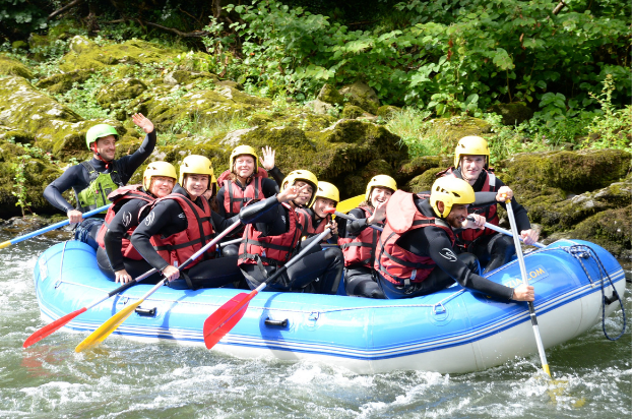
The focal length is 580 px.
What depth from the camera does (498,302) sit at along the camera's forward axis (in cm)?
388

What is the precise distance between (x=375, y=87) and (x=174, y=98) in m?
3.62

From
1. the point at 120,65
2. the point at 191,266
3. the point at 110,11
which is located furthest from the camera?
the point at 110,11

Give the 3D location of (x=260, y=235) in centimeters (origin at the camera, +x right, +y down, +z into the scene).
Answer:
(-43, 20, 452)

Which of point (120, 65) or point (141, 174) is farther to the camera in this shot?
point (120, 65)

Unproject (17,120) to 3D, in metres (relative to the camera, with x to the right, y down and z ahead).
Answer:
(-5.00, -1.49, 9.66)

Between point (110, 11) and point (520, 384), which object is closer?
point (520, 384)

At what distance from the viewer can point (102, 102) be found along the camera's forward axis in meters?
10.6

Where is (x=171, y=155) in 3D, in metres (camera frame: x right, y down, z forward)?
(-1.97, -0.74, 7.86)

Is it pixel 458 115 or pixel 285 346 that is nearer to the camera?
pixel 285 346

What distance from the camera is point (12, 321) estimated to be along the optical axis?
17.3ft

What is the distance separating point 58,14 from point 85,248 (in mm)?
10660

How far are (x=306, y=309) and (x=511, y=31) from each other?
7.52 meters

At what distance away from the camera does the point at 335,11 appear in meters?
12.7

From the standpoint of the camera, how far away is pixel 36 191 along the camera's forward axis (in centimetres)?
848

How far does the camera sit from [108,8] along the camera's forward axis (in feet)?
46.4

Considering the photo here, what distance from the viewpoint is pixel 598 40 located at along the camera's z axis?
32.6 ft

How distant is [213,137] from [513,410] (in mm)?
5639

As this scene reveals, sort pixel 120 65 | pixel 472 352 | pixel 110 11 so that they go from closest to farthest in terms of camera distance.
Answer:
pixel 472 352
pixel 120 65
pixel 110 11

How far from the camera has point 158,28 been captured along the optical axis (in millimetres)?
13875

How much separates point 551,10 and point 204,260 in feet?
25.5

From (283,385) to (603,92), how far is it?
27.6 feet

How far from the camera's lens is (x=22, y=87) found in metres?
10.5
